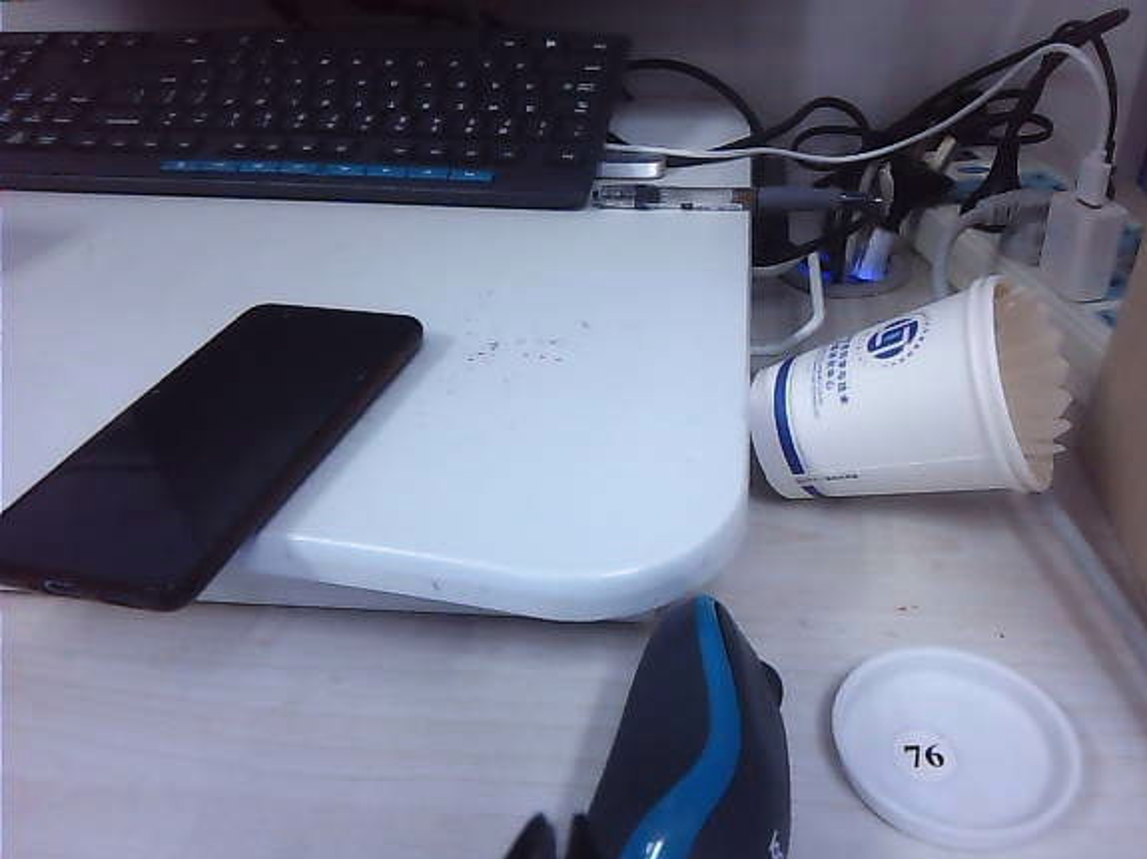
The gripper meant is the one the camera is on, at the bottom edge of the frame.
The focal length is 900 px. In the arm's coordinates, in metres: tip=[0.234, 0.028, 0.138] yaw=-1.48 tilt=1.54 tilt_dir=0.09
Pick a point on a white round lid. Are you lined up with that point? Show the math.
White round lid: pixel (960, 752)
Spot straight below the gripper: below the image
Gap right in the image ≈ 0.095 m
Gap up in the image ≈ 0.124 m
Image right, in the arm's axes = (cos(yaw), sin(yaw)) = (cos(-1.48), sin(-1.48)) = (0.091, -0.996)
Image up, in the arm's axes = (-sin(yaw), cos(yaw)) = (0.996, 0.091)
Move = gap right × image right + gap up × image up = 0.095 × (0.091, -0.996) + 0.124 × (0.996, 0.091) = (0.132, -0.083) m
Target = tip + move = (0.234, 0.028) + (0.132, -0.083) = (0.366, -0.055) m
Length of the move = √(0.132² + (-0.083)²) = 0.156 m
Lined up (within 0.02 m)? 0.156 ≥ 0.02, so no
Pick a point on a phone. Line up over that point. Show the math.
Phone: pixel (134, 523)
Spot straight below the gripper: below the image
Gap right in the image ≈ -0.144 m
Gap up in the image ≈ 0.149 m
Image right, in the arm's axes = (cos(yaw), sin(yaw)) = (cos(-1.48), sin(-1.48)) = (0.091, -0.996)
Image up, in the arm's axes = (-sin(yaw), cos(yaw)) = (0.996, 0.091)
Move = gap right × image right + gap up × image up = -0.144 × (0.091, -0.996) + 0.149 × (0.996, 0.091) = (0.135, 0.157) m
Target = tip + move = (0.234, 0.028) + (0.135, 0.157) = (0.369, 0.185) m
Length of the move = √(0.135² + 0.157²) = 0.207 m
Lined up to begin with (within 0.02 m)? 0.207 ≥ 0.02, so no
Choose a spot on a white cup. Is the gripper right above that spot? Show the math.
White cup: pixel (888, 409)
Spot straight below the gripper: below the image
Gap right in the image ≈ 0.084 m
Gap up in the image ≈ 0.215 m
Image right, in the arm's axes = (cos(yaw), sin(yaw)) = (cos(-1.48), sin(-1.48)) = (0.091, -0.996)
Image up, in the arm's axes = (-sin(yaw), cos(yaw)) = (0.996, 0.091)
Move = gap right × image right + gap up × image up = 0.084 × (0.091, -0.996) + 0.215 × (0.996, 0.091) = (0.222, -0.064) m
Target = tip + move = (0.234, 0.028) + (0.222, -0.064) = (0.456, -0.036) m
Length of the move = √(0.222² + (-0.064)²) = 0.231 m
Lined up (within 0.02 m)? 0.231 ≥ 0.02, so no
